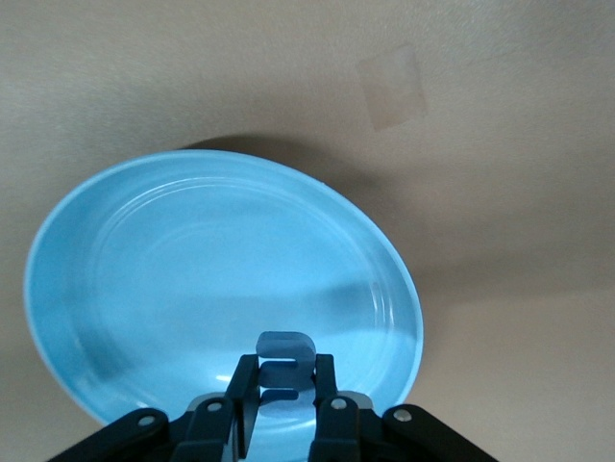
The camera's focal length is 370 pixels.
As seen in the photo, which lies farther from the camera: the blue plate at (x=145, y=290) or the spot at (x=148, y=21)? blue plate at (x=145, y=290)
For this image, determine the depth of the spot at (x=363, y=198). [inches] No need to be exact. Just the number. 7
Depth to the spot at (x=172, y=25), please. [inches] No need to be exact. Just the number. 6
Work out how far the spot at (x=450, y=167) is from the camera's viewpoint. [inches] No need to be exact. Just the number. 7
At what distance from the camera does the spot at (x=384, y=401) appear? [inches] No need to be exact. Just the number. 8
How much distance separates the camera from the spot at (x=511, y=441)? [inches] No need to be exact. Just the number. 9
